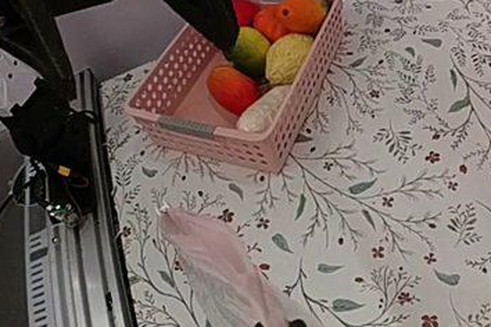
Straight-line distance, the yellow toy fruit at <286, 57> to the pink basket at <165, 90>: 17.7 centimetres.
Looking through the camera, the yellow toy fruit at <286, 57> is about 60.9 centimetres away.
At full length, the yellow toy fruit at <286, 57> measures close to 7.4 centimetres.
